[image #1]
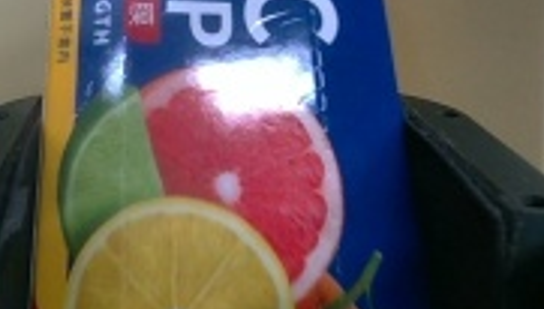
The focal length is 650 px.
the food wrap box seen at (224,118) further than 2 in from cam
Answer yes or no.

yes

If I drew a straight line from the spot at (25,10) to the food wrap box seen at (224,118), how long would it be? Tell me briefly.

About 7.0 in apart.

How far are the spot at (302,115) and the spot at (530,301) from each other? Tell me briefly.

Approximately 1.4 in.

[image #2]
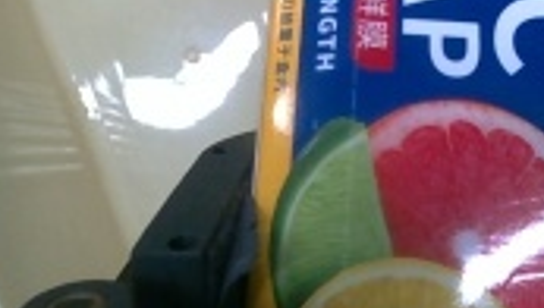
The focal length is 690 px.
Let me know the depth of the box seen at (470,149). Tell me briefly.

Depth: 3.3 in.

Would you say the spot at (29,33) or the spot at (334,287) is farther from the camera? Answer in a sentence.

I think the spot at (29,33).

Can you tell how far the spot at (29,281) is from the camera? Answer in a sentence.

It's roughly 10.2 in from the lens.

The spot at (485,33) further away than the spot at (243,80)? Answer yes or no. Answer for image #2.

no

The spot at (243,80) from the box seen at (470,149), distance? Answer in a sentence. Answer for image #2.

I get 12.0 in.

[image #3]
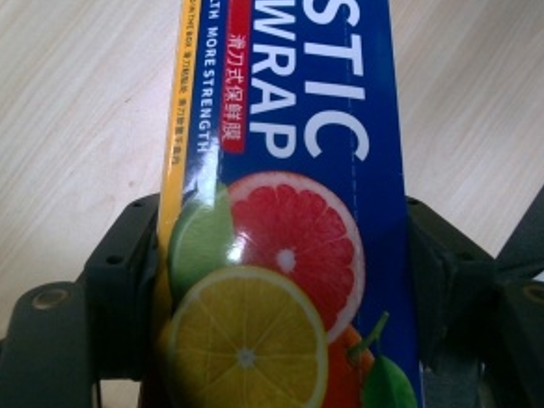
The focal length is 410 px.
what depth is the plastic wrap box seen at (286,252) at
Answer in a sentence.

It's roughly 3.3 in from the lens.

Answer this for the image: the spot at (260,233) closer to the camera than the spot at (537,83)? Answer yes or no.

yes

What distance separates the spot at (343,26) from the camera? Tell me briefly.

Roughly 4.3 in from the viewpoint.

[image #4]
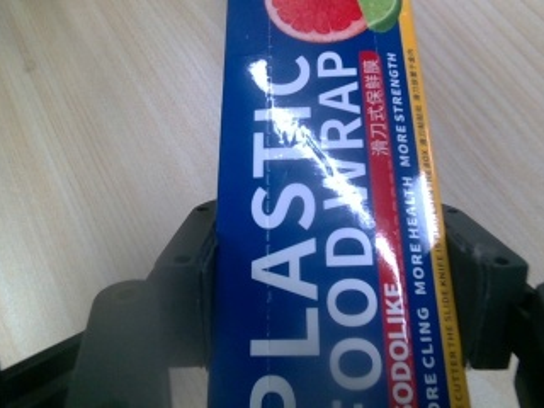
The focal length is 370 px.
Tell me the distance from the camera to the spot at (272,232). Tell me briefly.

Estimated at 2.8 in.

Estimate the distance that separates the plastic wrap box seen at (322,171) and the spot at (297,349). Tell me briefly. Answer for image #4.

Close to 1.3 in.

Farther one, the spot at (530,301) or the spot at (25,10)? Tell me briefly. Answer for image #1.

Farther: the spot at (25,10)

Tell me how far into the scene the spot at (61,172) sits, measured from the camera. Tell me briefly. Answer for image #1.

Depth: 3.3 in.

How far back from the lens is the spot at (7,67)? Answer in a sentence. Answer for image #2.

It's about 12.7 in away.

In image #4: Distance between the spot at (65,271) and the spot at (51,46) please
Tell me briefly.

Estimated: 4.0 in.

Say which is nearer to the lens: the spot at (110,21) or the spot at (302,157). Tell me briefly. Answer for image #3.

Should be the spot at (302,157).

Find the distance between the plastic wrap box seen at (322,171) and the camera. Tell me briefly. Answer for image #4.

Approximately 2.9 in.

